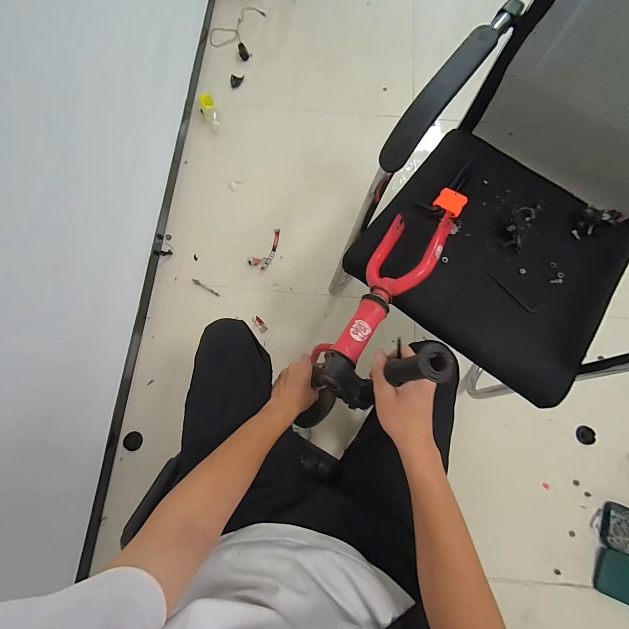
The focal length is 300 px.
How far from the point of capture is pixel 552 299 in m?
0.586

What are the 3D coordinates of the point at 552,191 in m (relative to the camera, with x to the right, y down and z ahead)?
(0.505, -0.263, 0.647)

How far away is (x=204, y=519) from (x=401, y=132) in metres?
0.566

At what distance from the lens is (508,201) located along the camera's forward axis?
642 mm

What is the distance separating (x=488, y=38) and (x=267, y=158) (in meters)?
0.834

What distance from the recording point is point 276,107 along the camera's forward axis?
4.034ft

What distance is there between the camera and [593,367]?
54.2cm

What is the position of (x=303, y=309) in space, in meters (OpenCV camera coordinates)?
(-0.039, -0.016, 1.041)

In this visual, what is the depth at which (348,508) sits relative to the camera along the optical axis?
441mm

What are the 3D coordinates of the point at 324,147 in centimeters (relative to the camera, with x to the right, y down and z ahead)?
(3.7, -65.4, 117.7)

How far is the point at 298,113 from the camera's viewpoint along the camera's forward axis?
121.3cm

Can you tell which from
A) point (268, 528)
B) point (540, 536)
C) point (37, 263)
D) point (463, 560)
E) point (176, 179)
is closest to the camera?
point (463, 560)

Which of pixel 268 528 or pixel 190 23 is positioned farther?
pixel 190 23

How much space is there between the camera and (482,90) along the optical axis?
2.063ft

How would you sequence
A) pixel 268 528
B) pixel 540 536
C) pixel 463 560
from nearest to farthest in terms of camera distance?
1. pixel 463 560
2. pixel 268 528
3. pixel 540 536

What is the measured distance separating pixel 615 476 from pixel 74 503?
1.553 metres

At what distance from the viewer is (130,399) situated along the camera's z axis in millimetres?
958

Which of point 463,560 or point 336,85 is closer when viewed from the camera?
point 463,560

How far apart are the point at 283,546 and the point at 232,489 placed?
0.364 ft

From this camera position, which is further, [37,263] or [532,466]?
[532,466]

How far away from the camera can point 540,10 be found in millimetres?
494

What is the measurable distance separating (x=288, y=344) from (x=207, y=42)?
1344 mm

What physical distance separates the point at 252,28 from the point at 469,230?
142.6 centimetres
